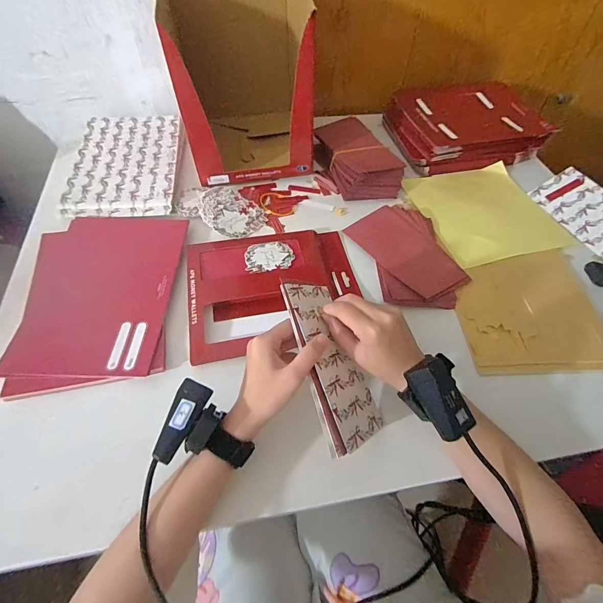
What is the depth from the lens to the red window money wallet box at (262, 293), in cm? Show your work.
Edges: (187, 295), (361, 295)
Real span across the line of sight ≈ 24.4 cm
Apparent span = 361 - 187 = 174 px
Focal length ≈ 350 px
Depth = focal length × real span / apparent span = 350 × 24.4 / 174 = 49.1 cm
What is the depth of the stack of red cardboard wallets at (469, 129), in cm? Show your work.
Edges: (391, 139), (544, 118)
Real span across the line of sight ≈ 30.6 cm
Apparent span = √((544 - 391)² + (139 - 118)²) = 154 px
Depth = focal length × real span / apparent span = 350 × 30.6 / 154 = 69.5 cm
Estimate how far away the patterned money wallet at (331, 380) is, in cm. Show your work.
Edges: (297, 282), (352, 452)
Real span across the line of sight ≈ 19.1 cm
Apparent span = √((352 - 297)² + (452 - 282)²) = 179 px
Depth = focal length × real span / apparent span = 350 × 19.1 / 179 = 37.3 cm
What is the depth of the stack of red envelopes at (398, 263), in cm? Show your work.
Edges: (384, 205), (447, 309)
Real span across the line of sight ≈ 18.2 cm
Apparent span = √((447 - 384)² + (309 - 205)²) = 122 px
Depth = focal length × real span / apparent span = 350 × 18.2 / 122 = 52.2 cm
